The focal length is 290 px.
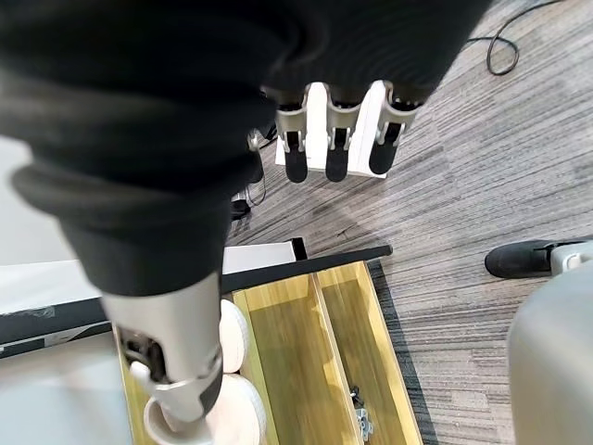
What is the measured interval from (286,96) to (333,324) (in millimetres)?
679

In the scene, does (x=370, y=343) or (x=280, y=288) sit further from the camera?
(x=370, y=343)

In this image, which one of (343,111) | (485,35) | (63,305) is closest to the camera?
(343,111)

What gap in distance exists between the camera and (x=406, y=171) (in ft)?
2.265

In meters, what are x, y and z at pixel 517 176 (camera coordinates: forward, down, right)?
(0.547, -0.114, 0.439)

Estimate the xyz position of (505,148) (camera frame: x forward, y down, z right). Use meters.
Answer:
(0.558, -0.170, 0.425)

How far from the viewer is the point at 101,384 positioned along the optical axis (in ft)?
1.546

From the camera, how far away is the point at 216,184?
0.054m

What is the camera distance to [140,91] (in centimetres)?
4.1

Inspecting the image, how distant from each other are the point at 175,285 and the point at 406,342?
768 millimetres

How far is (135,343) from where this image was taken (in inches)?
2.62

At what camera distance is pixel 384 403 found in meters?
0.646

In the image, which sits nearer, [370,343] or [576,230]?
[576,230]

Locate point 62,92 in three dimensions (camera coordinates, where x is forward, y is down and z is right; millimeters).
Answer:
(38, -19, -29)

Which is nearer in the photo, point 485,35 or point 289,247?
point 485,35

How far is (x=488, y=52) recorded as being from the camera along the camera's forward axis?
565 millimetres

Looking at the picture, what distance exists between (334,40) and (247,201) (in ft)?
3.527

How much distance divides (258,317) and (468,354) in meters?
0.451

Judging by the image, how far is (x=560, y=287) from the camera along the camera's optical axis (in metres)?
0.169

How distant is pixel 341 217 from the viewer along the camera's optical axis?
822mm

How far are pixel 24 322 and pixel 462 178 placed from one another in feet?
2.378

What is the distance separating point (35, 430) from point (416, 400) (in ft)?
2.430

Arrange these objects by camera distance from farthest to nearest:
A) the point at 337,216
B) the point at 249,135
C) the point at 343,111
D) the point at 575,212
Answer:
1. the point at 337,216
2. the point at 575,212
3. the point at 343,111
4. the point at 249,135
